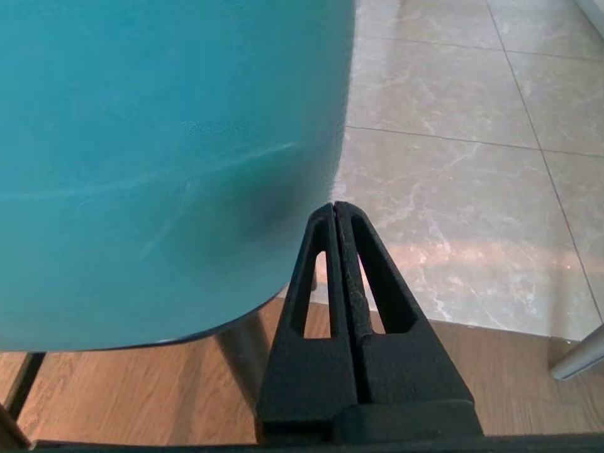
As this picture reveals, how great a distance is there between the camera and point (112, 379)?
697 millimetres

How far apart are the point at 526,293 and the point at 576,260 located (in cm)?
16.6

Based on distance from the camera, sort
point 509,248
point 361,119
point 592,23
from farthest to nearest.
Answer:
point 592,23, point 361,119, point 509,248

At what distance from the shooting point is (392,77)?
133.0 cm

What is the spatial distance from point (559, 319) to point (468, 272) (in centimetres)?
18.9

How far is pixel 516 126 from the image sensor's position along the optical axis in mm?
1179

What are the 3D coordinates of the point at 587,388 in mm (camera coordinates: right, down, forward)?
(510, 289, 704)

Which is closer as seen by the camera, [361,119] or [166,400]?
[166,400]

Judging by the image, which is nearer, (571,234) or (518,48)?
(571,234)

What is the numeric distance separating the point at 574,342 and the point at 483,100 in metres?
0.795

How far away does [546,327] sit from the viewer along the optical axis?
778mm

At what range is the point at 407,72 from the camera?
1.354m

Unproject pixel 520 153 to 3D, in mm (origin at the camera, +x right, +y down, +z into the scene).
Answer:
(602, -200, 1099)

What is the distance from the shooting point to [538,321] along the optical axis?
2.577 feet

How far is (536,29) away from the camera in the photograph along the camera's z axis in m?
1.557

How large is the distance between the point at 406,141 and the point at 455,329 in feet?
1.833

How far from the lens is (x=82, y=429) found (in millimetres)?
646

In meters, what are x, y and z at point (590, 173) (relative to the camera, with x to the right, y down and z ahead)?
(0.766, -0.141, 1.055)

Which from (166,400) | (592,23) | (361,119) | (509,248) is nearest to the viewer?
(166,400)

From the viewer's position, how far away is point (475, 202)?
983 mm

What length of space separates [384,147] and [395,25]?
73.8 cm

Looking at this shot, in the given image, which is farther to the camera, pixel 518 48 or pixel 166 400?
pixel 518 48

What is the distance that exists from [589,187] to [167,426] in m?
1.112
